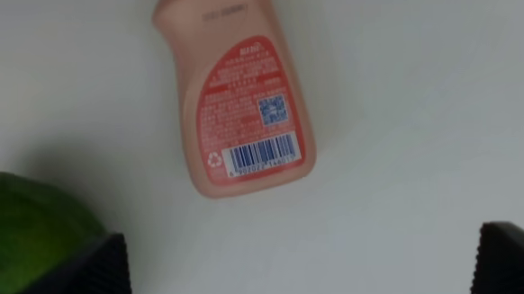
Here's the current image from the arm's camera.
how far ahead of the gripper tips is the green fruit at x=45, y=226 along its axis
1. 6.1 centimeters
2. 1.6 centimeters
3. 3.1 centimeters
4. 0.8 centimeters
1.

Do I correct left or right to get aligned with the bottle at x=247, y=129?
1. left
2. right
1.

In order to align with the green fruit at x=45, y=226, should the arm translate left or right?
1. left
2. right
1.

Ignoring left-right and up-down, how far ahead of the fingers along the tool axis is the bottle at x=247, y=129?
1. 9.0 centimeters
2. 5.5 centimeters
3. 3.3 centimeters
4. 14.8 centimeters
1.

